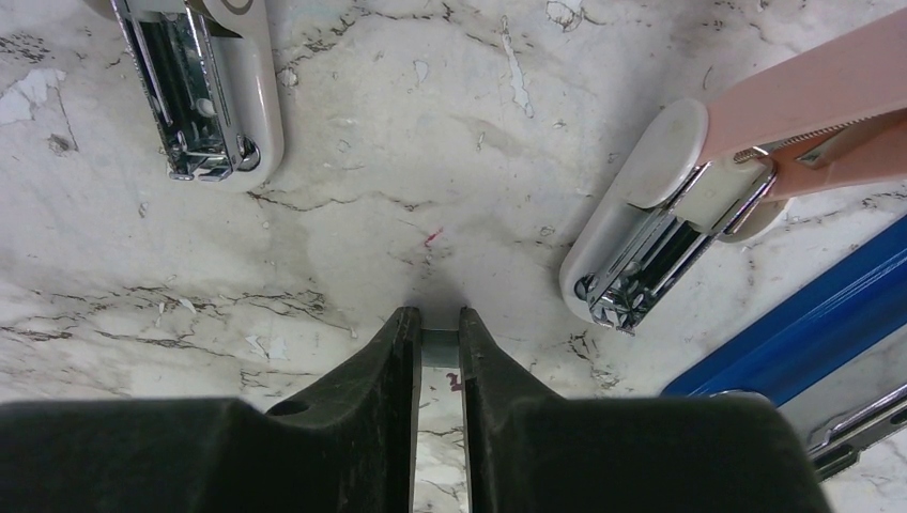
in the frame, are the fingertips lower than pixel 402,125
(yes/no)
yes
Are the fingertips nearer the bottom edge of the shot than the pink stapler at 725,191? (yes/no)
yes
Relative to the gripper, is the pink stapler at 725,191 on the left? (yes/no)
no
